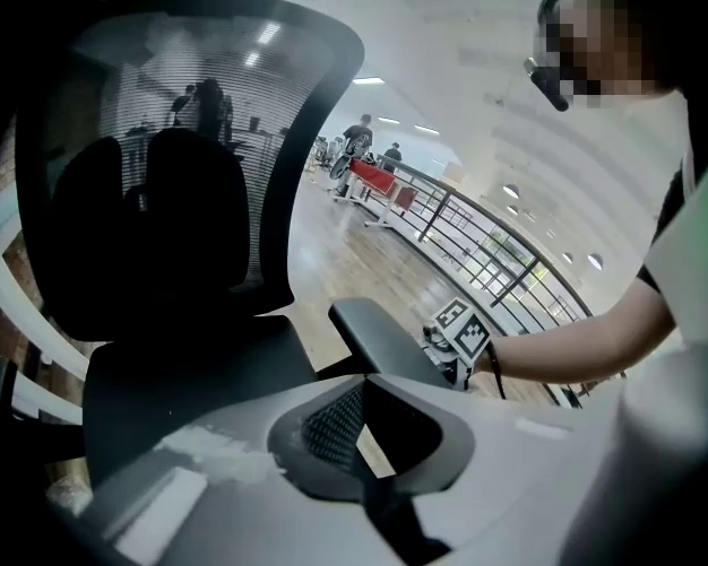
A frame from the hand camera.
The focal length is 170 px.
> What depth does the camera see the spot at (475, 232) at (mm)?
Maybe 2142 mm.
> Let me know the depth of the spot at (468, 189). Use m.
Its depth is about 3.361 m.
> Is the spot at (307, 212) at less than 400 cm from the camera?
yes
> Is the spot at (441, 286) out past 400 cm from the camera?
no
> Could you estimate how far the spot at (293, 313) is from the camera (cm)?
I'd say 95.4 cm.
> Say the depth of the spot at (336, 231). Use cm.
Somewhere near 195.7 cm.
